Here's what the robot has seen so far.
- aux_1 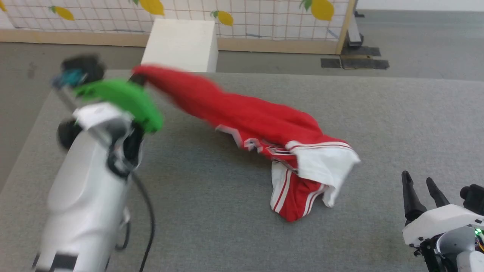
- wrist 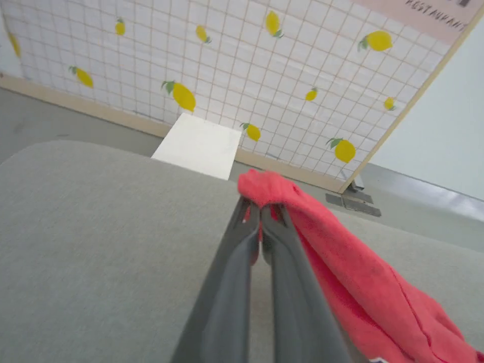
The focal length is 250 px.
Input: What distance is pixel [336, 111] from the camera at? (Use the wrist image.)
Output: approximately 76.6 centimeters
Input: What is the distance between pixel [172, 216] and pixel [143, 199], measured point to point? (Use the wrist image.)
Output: approximately 4.7 centimeters
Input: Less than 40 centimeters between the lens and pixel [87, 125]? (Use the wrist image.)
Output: no
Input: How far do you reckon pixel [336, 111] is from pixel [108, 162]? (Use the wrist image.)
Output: approximately 67.0 centimeters
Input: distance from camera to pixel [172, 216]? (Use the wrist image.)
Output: approximately 32.3 centimeters
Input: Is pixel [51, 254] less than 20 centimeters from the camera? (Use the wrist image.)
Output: no
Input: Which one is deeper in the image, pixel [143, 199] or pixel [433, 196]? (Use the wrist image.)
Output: pixel [433, 196]
